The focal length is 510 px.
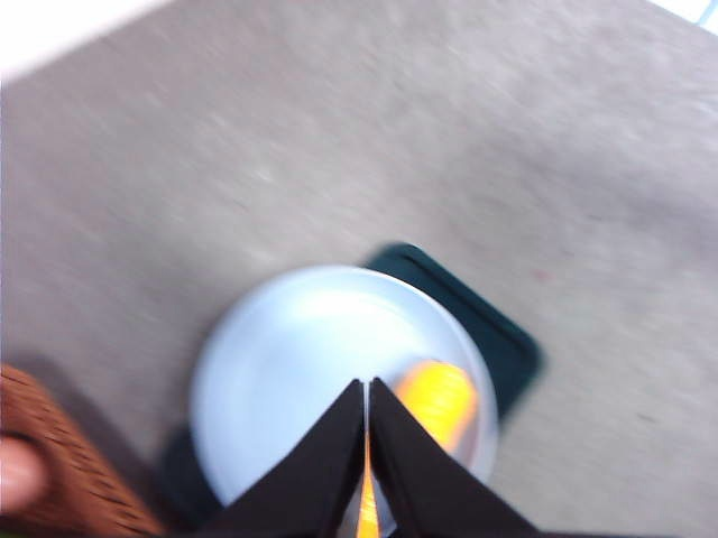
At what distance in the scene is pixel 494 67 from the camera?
0.591 meters

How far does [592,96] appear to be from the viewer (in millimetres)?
576

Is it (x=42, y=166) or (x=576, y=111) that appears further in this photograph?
(x=576, y=111)

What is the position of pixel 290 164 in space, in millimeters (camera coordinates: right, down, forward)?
(-76, -103, 499)

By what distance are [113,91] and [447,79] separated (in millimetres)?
357

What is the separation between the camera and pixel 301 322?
40.5cm

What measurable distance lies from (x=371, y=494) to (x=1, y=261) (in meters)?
0.357

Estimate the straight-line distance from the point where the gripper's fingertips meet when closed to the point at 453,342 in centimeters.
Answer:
27.0

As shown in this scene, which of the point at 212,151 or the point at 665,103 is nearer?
the point at 212,151

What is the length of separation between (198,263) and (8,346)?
0.495 ft

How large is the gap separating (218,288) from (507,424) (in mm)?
255

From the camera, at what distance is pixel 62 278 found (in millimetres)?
421

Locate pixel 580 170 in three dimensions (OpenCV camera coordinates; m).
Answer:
(0.216, -0.100, 0.518)

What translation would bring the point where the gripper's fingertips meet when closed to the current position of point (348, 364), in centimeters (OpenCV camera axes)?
(-1.6, 4.4, 27.2)

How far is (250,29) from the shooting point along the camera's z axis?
1.963 ft

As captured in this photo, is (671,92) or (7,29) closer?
(7,29)

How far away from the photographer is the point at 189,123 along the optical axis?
1.698 feet

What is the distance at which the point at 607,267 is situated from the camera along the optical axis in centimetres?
46.0

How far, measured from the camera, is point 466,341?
1.249 feet

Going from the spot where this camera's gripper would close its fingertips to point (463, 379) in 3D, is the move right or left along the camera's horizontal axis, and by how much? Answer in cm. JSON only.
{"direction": "right", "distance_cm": 6.7}

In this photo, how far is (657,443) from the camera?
38.3 cm

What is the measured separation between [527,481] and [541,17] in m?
0.558

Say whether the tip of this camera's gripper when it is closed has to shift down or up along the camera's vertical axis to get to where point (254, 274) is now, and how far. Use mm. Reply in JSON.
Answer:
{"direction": "up", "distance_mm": 26}

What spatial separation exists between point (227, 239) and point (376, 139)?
185 millimetres

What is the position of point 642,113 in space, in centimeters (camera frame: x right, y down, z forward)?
(30.4, -17.3, 56.7)

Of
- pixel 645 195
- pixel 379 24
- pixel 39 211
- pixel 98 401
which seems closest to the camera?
pixel 98 401

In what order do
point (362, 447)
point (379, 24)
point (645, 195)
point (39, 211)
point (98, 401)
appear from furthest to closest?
point (379, 24) → point (645, 195) → point (39, 211) → point (98, 401) → point (362, 447)
